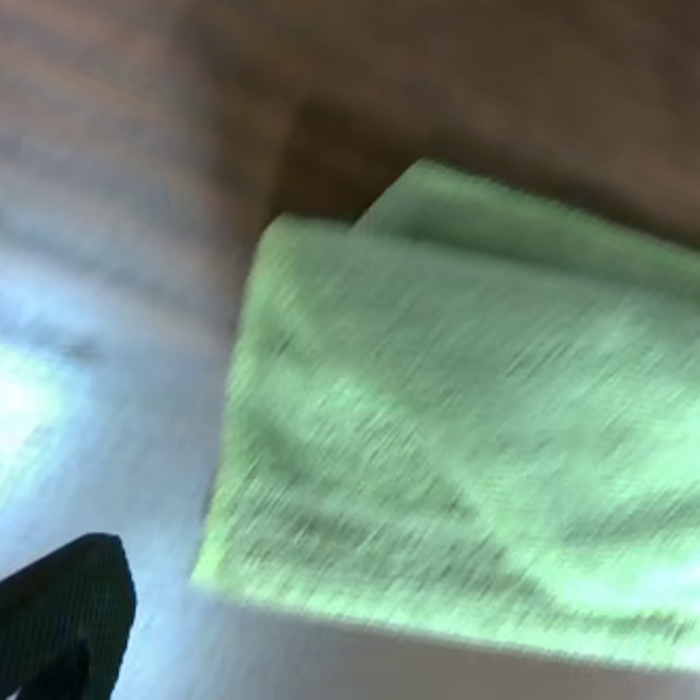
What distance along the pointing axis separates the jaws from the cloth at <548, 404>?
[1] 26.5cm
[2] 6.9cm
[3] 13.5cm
[2] 6.9cm
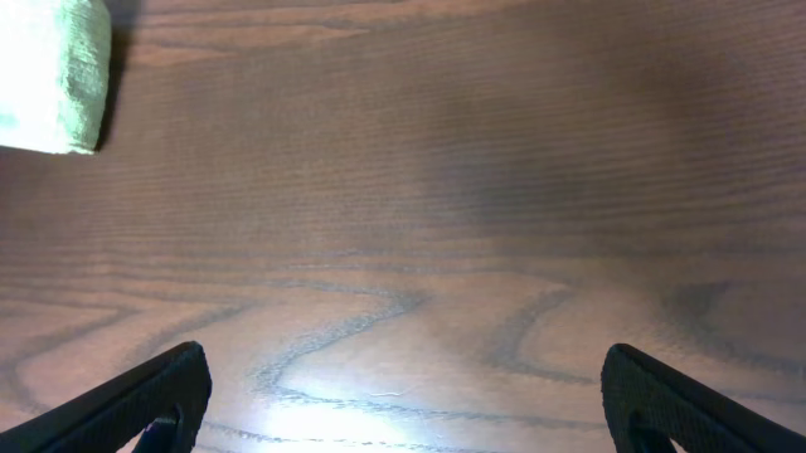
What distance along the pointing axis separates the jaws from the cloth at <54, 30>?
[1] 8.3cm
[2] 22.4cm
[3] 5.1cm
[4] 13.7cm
[2] 22.4cm
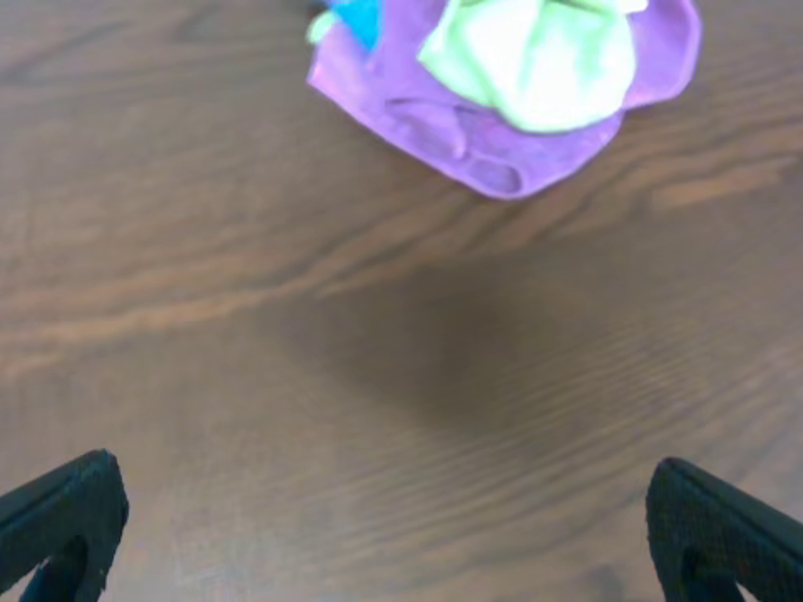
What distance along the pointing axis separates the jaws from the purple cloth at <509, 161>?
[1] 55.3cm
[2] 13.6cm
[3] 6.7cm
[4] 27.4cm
[4] 27.4cm
